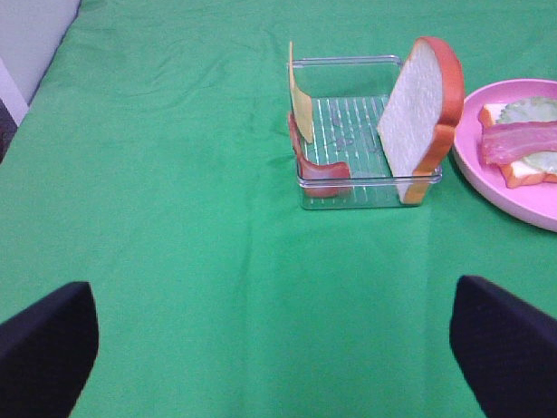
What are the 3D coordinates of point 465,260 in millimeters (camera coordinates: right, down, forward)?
(170, 47, 412)

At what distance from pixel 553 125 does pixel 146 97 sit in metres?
0.46

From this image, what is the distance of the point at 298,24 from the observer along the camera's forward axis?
2.143 ft

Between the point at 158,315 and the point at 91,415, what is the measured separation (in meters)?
0.09

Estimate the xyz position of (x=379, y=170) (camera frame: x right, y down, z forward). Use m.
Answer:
(0.108, -0.041, 0.475)

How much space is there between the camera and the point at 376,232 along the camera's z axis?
1.412 feet

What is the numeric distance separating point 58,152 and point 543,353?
513mm

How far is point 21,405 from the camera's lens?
88mm

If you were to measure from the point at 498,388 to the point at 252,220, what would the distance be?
346 millimetres

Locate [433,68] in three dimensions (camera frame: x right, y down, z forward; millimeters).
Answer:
(131, -119, 378)

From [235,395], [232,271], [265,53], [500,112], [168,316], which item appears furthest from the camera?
[265,53]

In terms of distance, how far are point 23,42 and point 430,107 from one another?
1.586ft

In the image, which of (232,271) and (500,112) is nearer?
(232,271)

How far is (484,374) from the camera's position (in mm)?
109

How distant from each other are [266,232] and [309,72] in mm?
215

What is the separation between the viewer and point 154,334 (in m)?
0.37

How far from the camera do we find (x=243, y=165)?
0.48 m

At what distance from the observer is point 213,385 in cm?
34.8

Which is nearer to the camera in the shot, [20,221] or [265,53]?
[20,221]

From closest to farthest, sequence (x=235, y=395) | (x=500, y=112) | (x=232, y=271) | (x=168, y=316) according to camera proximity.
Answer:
(x=235, y=395), (x=168, y=316), (x=232, y=271), (x=500, y=112)

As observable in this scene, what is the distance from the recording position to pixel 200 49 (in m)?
0.62

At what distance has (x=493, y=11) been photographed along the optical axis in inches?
26.48

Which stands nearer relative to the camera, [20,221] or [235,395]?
[235,395]
